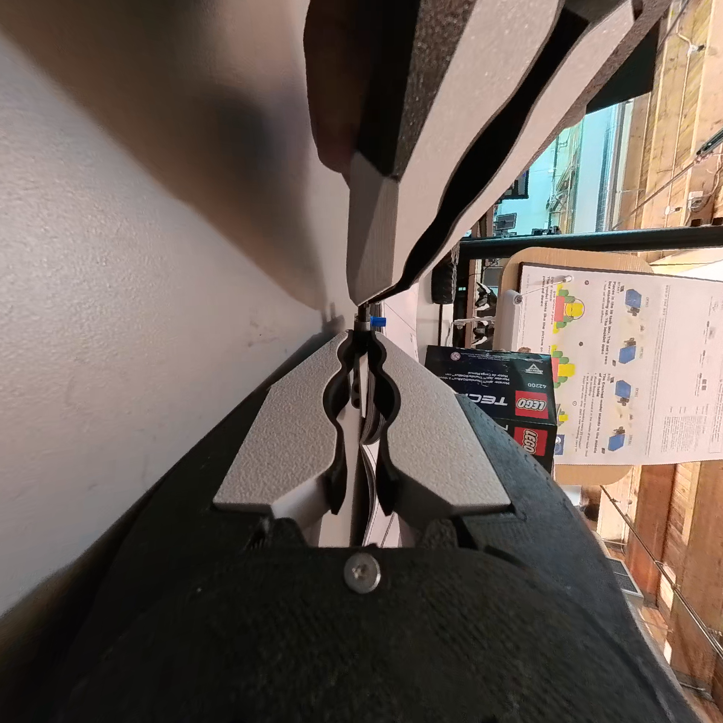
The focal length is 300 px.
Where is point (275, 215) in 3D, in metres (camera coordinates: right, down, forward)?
(-0.029, -0.049, 0.102)

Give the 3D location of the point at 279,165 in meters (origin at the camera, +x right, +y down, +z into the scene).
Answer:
(-0.028, -0.066, 0.102)

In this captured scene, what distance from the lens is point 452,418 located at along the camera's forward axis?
0.279 ft

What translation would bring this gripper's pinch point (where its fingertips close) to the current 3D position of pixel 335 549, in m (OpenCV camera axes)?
(-0.005, 0.047, -0.100)

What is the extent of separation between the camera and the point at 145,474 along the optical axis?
0.068 metres

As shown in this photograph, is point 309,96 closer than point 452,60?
No

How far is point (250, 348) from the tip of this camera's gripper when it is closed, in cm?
6.8

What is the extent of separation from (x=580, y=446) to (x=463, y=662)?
0.523 metres

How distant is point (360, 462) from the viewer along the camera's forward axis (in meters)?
0.191

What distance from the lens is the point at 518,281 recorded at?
0.420 m

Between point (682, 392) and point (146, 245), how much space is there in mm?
677

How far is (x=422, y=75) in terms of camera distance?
0.173 feet

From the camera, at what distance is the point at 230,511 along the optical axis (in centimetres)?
6.3

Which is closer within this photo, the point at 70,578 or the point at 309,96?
the point at 70,578

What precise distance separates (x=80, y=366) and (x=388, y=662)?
0.227ft

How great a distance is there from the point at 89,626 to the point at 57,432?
31mm

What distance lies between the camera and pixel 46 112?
0.049 meters

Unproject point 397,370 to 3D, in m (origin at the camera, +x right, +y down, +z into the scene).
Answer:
(0.012, 0.003, 0.105)

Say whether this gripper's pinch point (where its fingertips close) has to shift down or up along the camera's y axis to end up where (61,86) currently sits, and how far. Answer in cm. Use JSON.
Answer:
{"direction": "up", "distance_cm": 3.1}

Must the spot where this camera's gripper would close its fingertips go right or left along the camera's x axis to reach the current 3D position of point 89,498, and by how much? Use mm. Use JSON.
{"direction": "left", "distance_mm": 52}

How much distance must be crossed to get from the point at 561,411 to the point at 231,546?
1.648 ft

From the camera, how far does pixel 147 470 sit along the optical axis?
2.66 inches

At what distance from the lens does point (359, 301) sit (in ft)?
0.409

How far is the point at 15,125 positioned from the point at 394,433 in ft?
0.291
